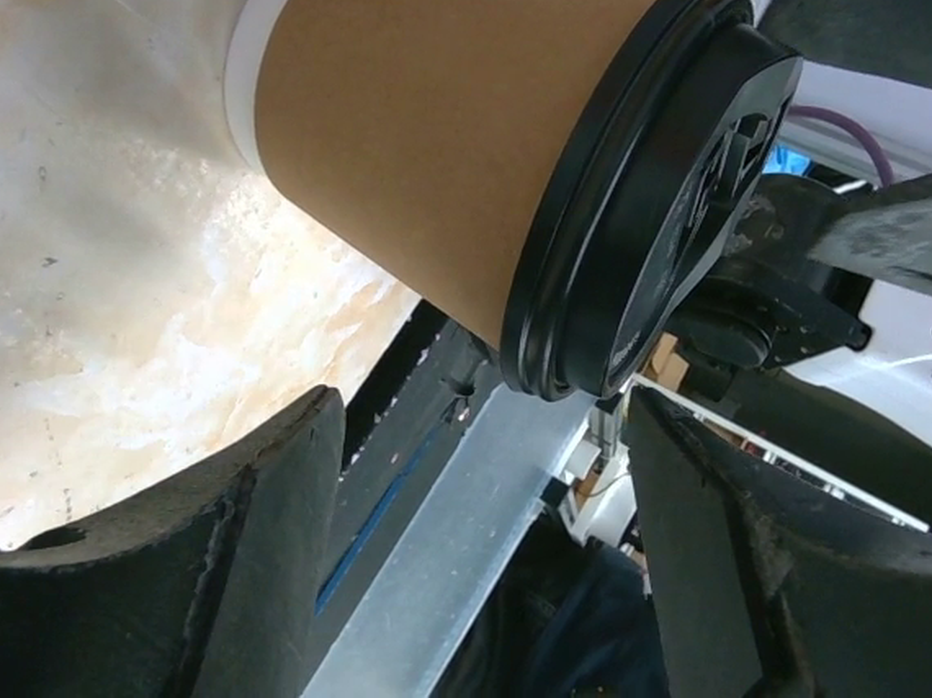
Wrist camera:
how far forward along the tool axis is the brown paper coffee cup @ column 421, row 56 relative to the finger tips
0.034 meters
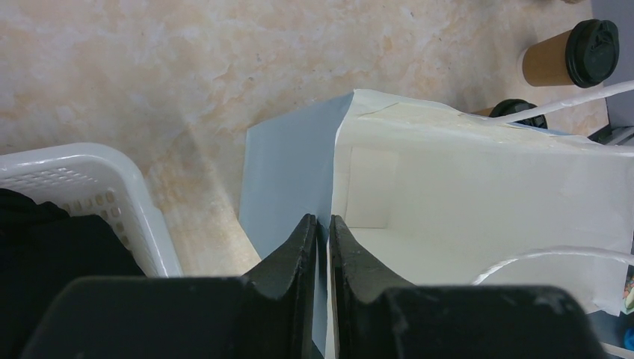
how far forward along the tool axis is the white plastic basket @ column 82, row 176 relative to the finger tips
0.096 meters
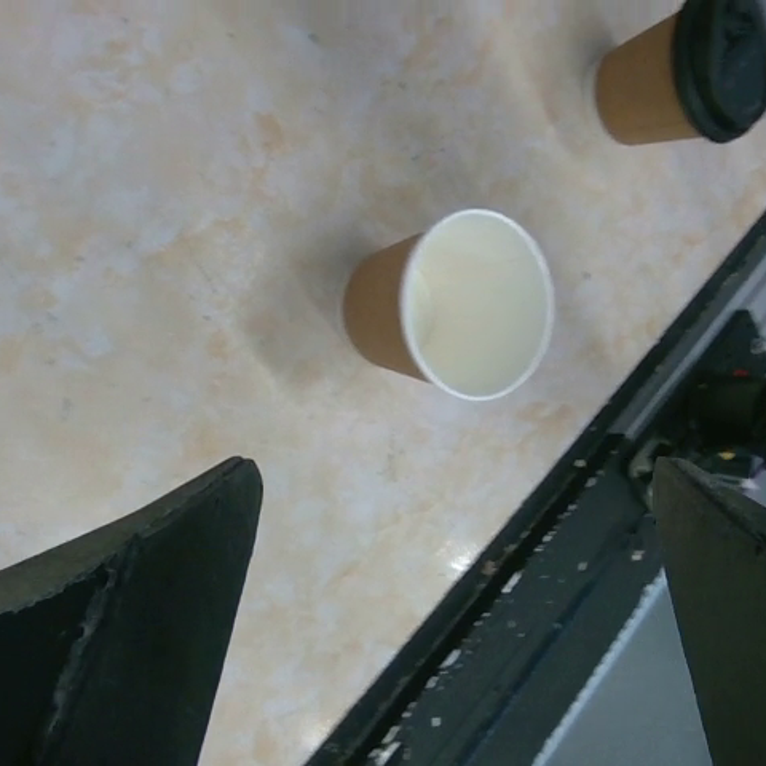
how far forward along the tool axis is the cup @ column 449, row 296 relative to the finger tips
0.216 meters
